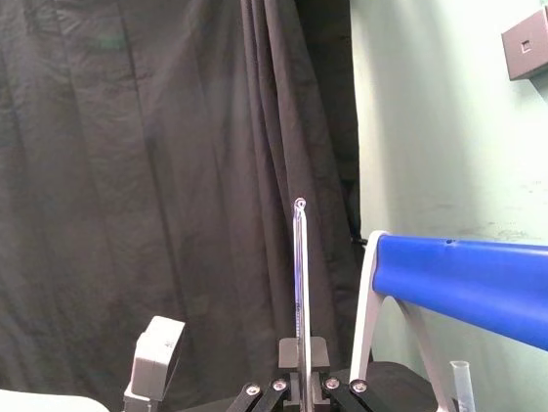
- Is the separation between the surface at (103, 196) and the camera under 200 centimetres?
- yes
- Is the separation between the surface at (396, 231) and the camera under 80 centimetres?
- no
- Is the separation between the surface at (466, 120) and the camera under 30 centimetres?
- no
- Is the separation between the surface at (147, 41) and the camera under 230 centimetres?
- yes
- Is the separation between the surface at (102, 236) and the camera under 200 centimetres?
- yes
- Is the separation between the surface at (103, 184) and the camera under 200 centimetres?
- yes
